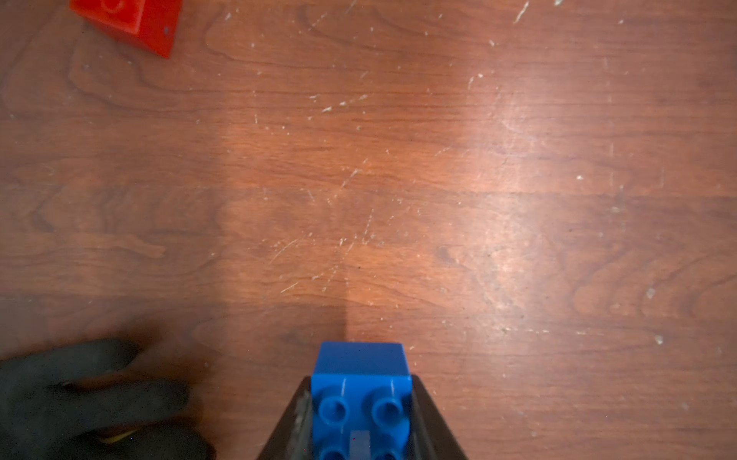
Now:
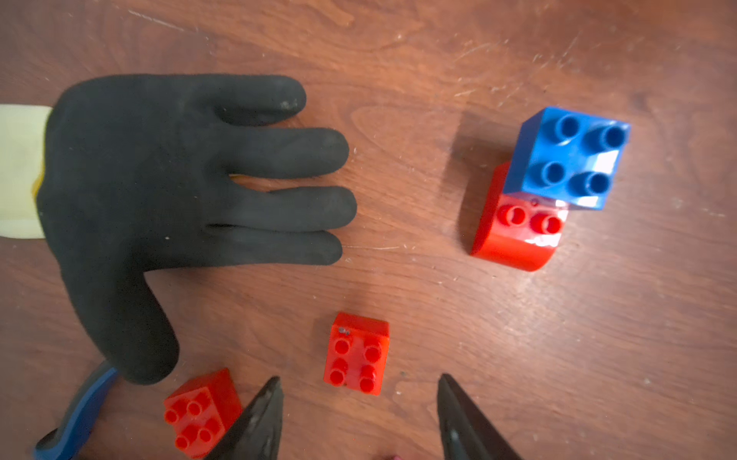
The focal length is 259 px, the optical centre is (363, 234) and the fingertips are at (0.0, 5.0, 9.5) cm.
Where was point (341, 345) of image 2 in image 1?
out of view
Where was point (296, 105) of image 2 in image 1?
[120, 367]
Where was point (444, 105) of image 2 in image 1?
[274, 303]
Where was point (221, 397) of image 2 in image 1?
out of view
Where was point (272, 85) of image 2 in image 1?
[88, 360]
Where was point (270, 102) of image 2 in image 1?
[94, 374]
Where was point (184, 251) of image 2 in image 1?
out of view
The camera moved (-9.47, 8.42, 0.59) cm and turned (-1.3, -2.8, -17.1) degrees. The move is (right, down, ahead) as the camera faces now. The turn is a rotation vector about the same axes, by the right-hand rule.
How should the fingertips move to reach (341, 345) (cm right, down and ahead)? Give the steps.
Match in image 1: out of view, so can't triangulate
Estimated depth ≈ 13.9 cm
Right of the camera ≈ -1.2 cm
Down from the camera ≈ 5.6 cm
From the fingertips = (right, down, depth) - fingertips = (-1.2, 5.6, 13.9) - (0.0, 5.0, 9.5) = (-1.2, 0.6, 4.4) cm
Between the fingers? no
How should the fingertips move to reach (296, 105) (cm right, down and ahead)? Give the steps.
Match in image 1: (120, 367)
Lens distortion: small, but non-square pixels can throw off triangulation
Estimated depth ≈ 13.4 cm
Right of the camera ≈ -3.5 cm
Down from the camera ≈ -6.3 cm
From the fingertips = (right, down, depth) - fingertips = (-3.5, -6.3, 13.4) - (0.0, 5.0, 9.5) = (-3.5, -11.3, 3.9) cm
Between the fingers? no
